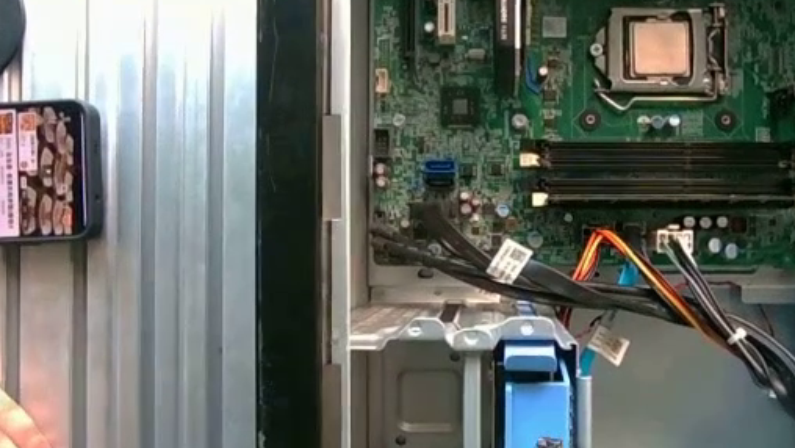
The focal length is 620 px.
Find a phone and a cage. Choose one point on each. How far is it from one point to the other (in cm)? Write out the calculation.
Phone: pixel (43, 168), depth ≈ 34.2 cm
Cage: pixel (418, 403), depth ≈ 35.1 cm
Gap across the image ≈ 24.8 cm
Depth gap = 35.1 − 34.2 = 0.9 cm
Distance = √(gap across the image² + depth gap²) = √(24.8² + 0.9²) = 24.8 cm
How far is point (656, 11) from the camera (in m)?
0.335
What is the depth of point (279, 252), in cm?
18.1
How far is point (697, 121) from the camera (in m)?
0.338
